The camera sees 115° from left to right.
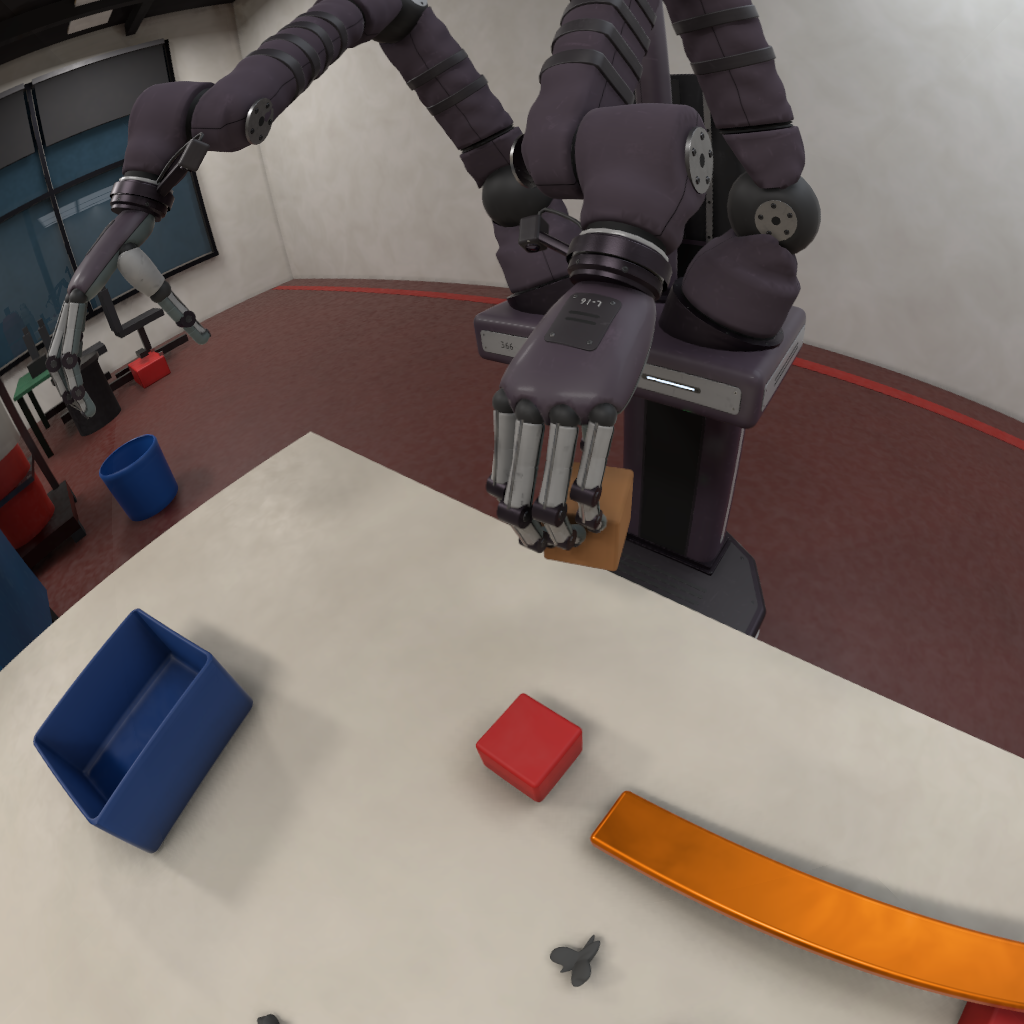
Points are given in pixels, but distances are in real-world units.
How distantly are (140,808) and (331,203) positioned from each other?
19.256 feet

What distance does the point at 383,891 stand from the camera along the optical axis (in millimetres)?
304

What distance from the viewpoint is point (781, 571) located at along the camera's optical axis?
1415 millimetres

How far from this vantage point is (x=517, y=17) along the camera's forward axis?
229.2cm

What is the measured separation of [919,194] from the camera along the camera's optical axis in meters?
1.66

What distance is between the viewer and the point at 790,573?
140.3 centimetres

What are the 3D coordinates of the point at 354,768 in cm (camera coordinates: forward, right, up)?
(38.8, -13.6, -22.2)

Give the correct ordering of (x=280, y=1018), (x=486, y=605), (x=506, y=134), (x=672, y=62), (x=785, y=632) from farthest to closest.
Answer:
(x=672, y=62), (x=785, y=632), (x=506, y=134), (x=486, y=605), (x=280, y=1018)

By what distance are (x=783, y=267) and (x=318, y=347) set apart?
356.2cm

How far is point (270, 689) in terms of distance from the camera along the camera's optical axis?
0.46 metres

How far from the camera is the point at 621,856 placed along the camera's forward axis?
0.29m

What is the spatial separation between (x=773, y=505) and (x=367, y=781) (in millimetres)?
1658

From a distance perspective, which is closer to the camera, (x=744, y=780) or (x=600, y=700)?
(x=744, y=780)

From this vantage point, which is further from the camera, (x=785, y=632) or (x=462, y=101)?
(x=785, y=632)

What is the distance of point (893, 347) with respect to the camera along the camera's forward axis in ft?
7.43

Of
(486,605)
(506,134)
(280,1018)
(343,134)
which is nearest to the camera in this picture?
(280,1018)

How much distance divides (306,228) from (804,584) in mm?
6247

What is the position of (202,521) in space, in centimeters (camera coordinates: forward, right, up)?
(69.0, -48.0, -1.5)

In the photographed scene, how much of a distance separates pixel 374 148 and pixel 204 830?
5145 mm

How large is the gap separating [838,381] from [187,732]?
2933mm

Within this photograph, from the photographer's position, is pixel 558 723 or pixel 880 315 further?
pixel 880 315

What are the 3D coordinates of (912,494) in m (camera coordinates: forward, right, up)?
(1.574, 1.580, 0.069)

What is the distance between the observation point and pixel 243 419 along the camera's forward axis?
269.9 cm
